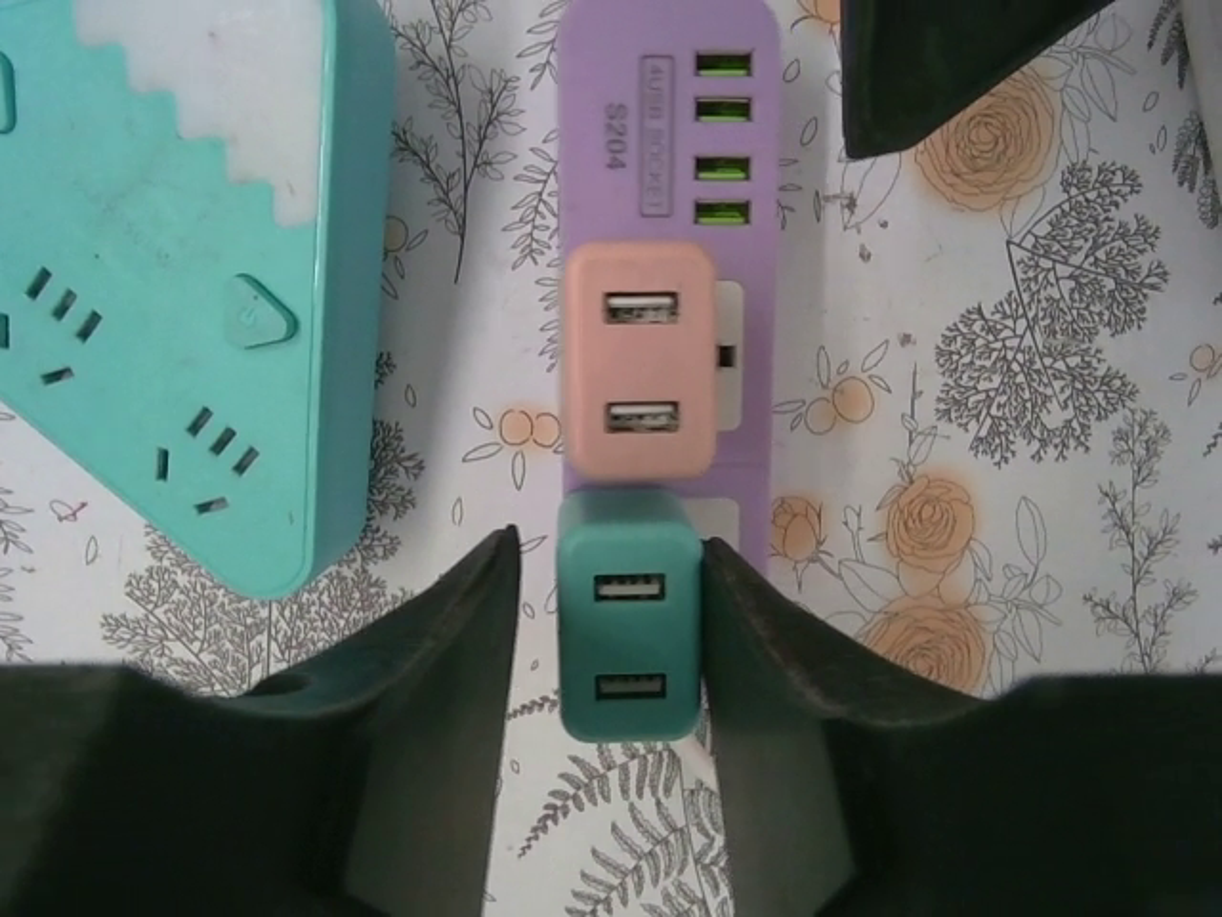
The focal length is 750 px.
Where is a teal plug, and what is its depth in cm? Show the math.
Location: (631, 631)
Opposite edges: (558, 615), (699, 615)
Size in pixels = 699 − 558 = 141 px
True size ≈ 2.4 cm
Distance = focal length × true size ÷ size in pixels = 750 × 2.4 ÷ 141 = 12.8 cm
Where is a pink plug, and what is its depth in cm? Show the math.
Location: (642, 362)
Opposite edges: (639, 241), (639, 480)
Size in pixels = 480 − 241 = 239 px
True size ≈ 4.0 cm
Distance = focal length × true size ÷ size in pixels = 750 × 4.0 ÷ 239 = 12.6 cm
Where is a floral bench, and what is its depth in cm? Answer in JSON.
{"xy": [993, 381], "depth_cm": 20.8}
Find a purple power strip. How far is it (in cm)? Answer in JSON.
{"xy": [631, 209], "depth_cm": 16.6}
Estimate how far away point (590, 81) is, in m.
0.16
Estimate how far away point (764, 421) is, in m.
0.17
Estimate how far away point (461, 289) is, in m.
0.19
